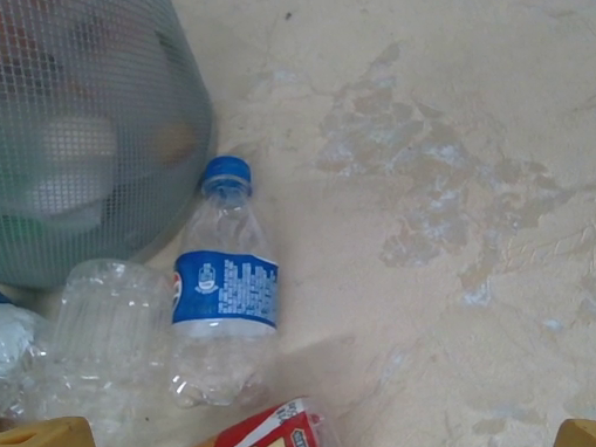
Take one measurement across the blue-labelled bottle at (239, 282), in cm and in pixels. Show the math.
True size ~ 5.9 cm
Opposite edges: (175, 280), (277, 284)
Size in the image = sqrt((277 - 175)**2 + (284 - 280)**2) = 102 px
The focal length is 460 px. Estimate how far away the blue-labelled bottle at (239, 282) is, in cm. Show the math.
Depth = focal length * true size / size in the image = 460 * 5.9 / 102 = 26.6 cm
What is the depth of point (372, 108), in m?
0.333
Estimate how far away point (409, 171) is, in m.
0.318
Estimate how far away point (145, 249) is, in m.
0.304
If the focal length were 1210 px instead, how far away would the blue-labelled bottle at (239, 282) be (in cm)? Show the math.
Depth = focal length * true size / size in the image = 1210 * 5.9 / 102 = 70.0 cm
